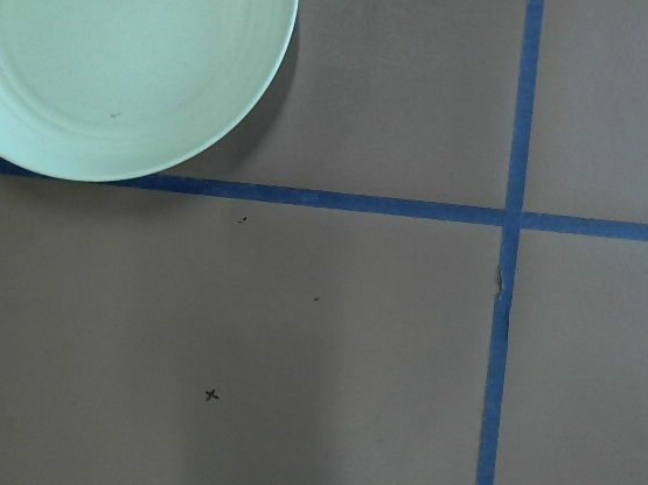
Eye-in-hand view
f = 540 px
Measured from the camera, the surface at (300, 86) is 32.7 cm away.
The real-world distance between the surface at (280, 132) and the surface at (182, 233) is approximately 8.6 cm.
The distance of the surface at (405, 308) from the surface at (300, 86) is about 14.8 cm.
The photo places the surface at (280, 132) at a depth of 32.7 cm.
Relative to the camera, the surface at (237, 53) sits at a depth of 32.0 cm.
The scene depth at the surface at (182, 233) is 32.9 cm.
